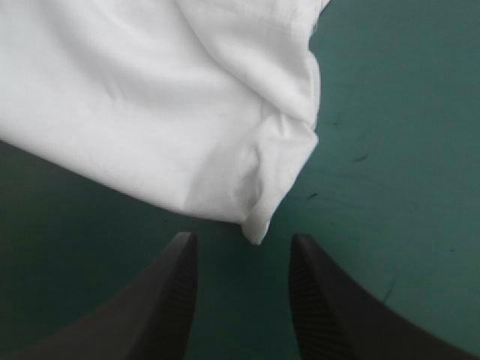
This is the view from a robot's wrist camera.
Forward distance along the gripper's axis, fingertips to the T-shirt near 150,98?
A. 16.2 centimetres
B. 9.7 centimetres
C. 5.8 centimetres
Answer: B
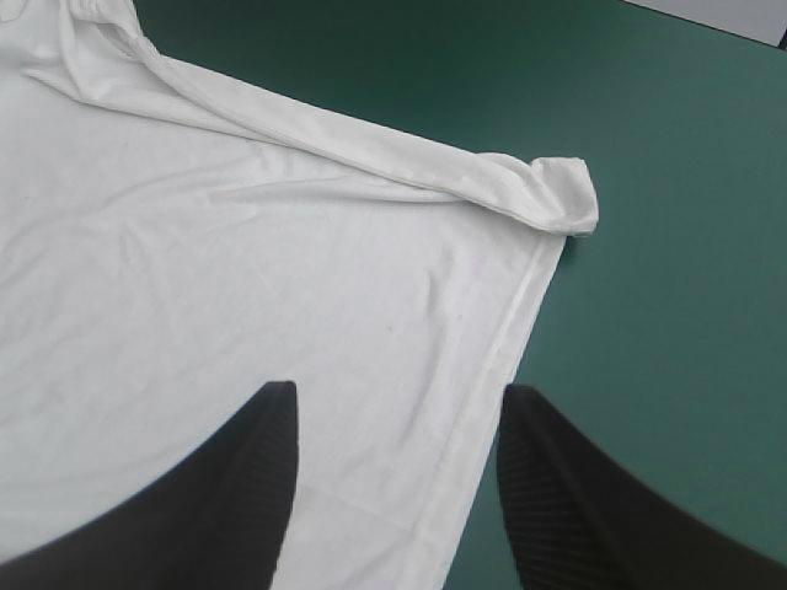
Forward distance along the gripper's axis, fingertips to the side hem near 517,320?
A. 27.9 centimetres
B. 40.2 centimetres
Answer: A
